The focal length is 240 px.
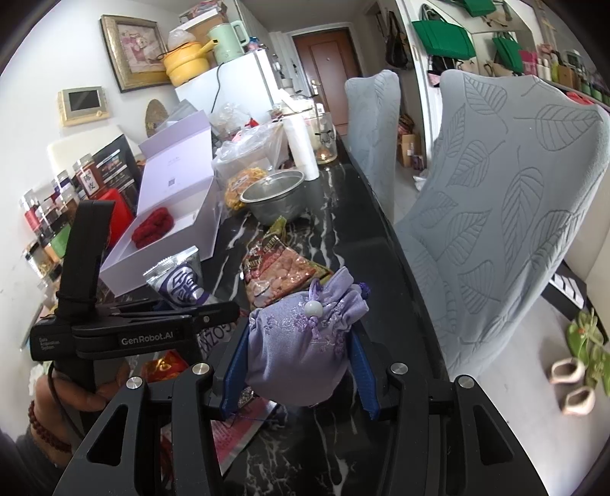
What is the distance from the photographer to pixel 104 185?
0.406 meters

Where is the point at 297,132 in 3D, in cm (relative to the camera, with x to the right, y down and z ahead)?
(-0.4, -22.7, 37.5)

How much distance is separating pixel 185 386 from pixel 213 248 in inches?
11.54

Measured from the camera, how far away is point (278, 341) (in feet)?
0.316

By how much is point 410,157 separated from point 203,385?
2435 mm

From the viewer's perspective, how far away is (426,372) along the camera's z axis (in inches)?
5.37

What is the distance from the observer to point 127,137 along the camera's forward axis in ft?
2.136

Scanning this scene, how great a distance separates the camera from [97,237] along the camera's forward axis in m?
0.104

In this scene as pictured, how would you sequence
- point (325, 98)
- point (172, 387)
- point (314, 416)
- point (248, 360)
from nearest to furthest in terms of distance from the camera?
point (172, 387)
point (248, 360)
point (314, 416)
point (325, 98)

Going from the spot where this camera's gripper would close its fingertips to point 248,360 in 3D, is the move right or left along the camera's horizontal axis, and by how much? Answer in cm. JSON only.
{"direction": "left", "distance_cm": 2.5}

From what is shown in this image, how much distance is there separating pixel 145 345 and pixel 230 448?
9.3 cm

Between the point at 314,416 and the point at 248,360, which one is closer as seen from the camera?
the point at 248,360

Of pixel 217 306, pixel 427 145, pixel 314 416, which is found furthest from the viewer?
pixel 427 145

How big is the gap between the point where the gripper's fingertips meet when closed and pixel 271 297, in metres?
0.064

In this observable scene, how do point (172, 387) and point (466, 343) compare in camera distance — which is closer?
point (172, 387)

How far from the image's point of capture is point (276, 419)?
0.458ft

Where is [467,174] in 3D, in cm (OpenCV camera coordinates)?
(32.5, -16.8, 34.9)

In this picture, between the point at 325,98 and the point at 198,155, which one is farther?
the point at 325,98

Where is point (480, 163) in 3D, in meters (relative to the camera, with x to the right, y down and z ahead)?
(0.331, -0.178, 0.308)

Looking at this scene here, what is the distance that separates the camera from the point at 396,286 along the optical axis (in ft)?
0.661

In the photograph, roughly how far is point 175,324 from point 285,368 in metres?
0.075

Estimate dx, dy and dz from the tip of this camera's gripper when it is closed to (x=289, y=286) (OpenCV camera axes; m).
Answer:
(-0.009, -0.016, 0.058)

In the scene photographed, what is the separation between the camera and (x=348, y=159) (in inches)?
18.83

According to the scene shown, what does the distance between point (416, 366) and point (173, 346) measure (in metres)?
0.165

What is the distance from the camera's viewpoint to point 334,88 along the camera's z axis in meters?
3.020

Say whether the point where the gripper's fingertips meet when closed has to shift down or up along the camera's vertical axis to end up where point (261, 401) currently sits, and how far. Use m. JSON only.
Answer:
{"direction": "down", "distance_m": 0.067}

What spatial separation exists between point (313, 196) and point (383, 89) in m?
0.385
